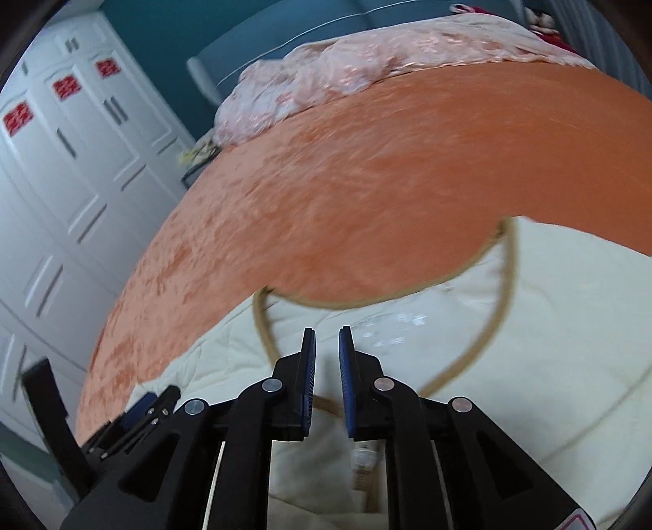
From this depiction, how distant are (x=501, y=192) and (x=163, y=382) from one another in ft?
1.159

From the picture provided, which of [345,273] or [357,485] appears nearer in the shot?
[357,485]

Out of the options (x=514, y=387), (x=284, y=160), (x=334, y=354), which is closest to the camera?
(x=514, y=387)

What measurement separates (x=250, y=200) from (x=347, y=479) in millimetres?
387

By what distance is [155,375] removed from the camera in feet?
0.724

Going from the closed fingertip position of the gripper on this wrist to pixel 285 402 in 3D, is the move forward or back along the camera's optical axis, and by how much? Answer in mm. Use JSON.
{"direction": "back", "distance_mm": 56}

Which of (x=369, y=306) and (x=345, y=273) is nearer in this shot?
(x=369, y=306)

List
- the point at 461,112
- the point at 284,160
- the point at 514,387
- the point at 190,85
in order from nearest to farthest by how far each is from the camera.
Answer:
the point at 514,387 < the point at 461,112 < the point at 284,160 < the point at 190,85

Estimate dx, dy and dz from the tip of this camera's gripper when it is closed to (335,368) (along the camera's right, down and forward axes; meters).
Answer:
(0.003, 0.014, 0.001)

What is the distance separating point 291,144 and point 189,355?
47.5cm

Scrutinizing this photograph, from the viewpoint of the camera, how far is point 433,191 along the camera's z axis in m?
0.203

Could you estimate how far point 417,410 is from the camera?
0.063 metres

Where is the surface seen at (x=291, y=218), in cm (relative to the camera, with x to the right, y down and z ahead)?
(-4.2, -6.4, 28.2)

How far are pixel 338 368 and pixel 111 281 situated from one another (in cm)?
124.3

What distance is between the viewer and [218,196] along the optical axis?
499 mm

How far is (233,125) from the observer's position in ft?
2.761

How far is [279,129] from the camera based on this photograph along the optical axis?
2.266 feet

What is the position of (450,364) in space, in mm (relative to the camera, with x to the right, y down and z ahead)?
(56, 41, 101)

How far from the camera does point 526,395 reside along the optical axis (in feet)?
0.230

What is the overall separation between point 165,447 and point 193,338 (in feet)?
0.668

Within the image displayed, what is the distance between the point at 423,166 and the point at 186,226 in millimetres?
473

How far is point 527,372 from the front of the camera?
2.95 inches

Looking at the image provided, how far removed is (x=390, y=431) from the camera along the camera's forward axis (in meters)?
0.061

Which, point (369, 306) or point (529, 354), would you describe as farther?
point (369, 306)

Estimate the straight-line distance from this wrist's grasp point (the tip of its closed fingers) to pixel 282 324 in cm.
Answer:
5.5

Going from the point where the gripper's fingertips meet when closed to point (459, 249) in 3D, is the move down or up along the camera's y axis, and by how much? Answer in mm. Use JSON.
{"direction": "up", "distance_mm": 53}

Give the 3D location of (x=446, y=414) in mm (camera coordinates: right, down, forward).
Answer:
(37, 43, 64)
